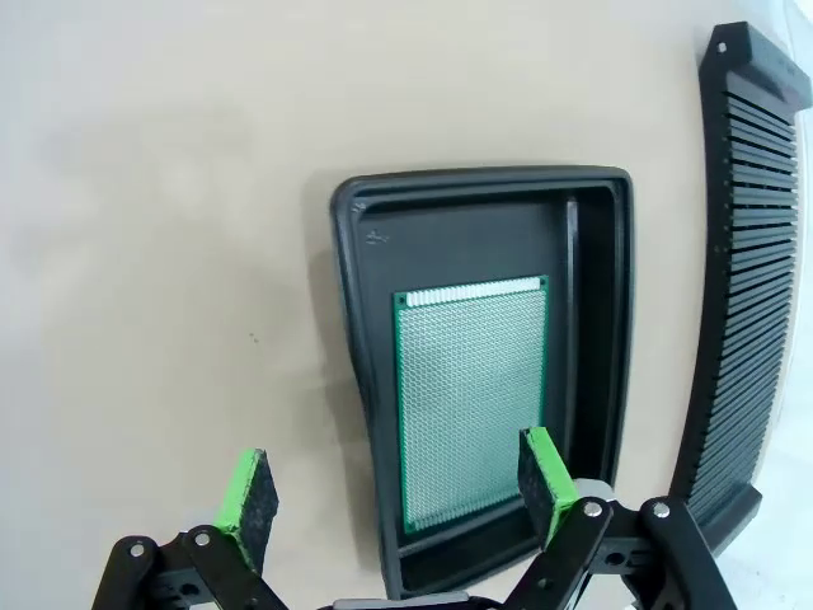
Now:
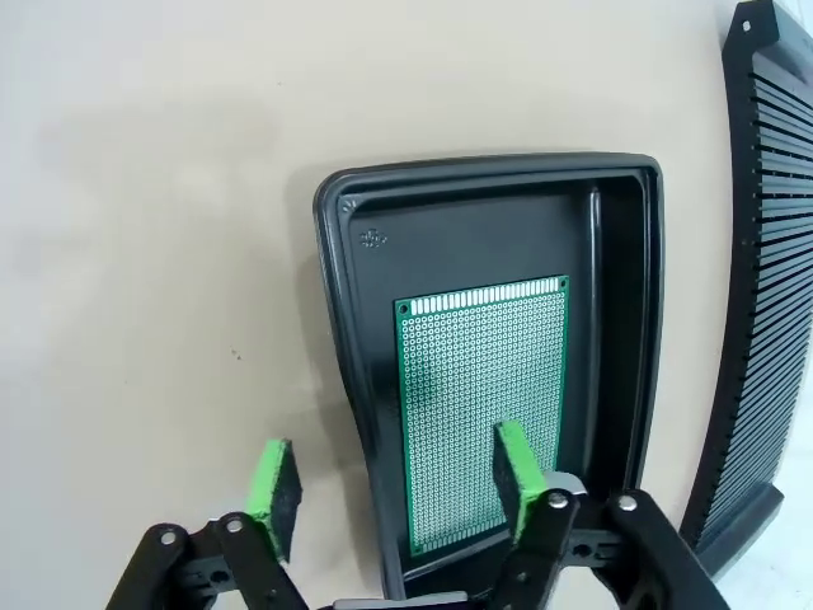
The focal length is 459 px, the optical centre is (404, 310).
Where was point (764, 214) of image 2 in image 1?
[735, 223]
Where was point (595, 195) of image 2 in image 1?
[572, 203]
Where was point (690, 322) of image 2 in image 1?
[664, 322]
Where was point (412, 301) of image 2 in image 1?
[408, 294]
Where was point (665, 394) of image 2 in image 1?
[640, 389]
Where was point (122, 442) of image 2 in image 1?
[145, 417]
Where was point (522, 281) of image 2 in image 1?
[506, 279]
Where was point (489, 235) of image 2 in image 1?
[477, 238]
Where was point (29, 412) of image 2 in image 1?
[58, 388]
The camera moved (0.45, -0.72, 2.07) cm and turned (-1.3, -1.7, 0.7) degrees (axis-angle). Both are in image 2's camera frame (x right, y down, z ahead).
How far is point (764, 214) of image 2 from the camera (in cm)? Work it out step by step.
In image 1: (735, 223)
Lens distortion: too large to triangulate
Depth ≈ 22.6 cm
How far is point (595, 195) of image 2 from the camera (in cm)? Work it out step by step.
In image 1: (572, 203)
Lens distortion: too large to triangulate
Depth ≈ 18.0 cm
